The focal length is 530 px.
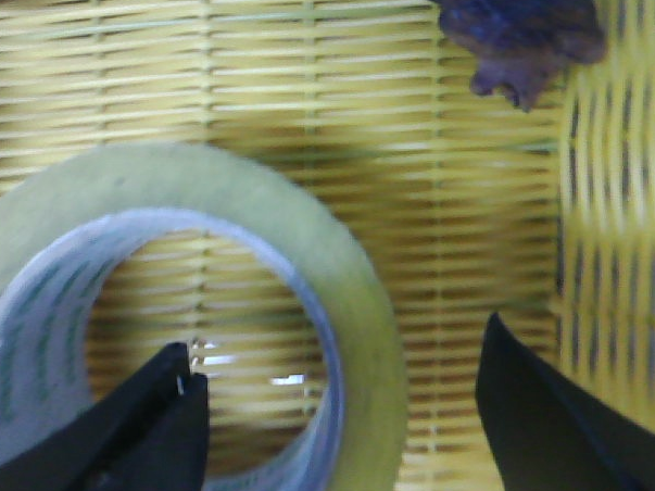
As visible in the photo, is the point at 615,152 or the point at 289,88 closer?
the point at 615,152

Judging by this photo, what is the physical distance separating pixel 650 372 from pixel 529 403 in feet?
0.203

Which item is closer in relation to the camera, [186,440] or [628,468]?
[628,468]

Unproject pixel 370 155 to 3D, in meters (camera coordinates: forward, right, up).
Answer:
(0.164, 0.013, 0.028)

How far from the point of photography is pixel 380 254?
0.540 ft

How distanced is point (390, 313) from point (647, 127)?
0.257ft

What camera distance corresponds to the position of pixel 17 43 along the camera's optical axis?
0.166 meters

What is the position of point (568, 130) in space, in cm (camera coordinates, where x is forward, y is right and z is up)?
(15.4, 6.9, 3.3)

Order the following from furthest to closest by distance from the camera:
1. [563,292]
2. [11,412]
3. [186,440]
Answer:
[563,292]
[11,412]
[186,440]

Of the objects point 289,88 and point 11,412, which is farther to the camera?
point 289,88

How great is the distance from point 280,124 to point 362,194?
3.3 cm

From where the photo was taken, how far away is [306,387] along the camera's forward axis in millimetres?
167

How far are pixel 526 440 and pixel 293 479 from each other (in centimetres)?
6.8

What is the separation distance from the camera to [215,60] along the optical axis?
16.4cm

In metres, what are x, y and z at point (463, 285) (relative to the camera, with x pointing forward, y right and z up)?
(0.164, 0.041, -0.012)

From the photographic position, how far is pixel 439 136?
0.162 metres

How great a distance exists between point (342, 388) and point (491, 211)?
77mm

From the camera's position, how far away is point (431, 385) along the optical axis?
0.165 m

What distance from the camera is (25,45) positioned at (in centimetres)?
16.6

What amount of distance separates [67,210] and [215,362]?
0.071 metres

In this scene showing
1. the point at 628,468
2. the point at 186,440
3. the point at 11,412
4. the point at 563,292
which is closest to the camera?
the point at 628,468

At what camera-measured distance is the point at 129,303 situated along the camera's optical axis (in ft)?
0.553

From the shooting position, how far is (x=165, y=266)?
0.168 meters
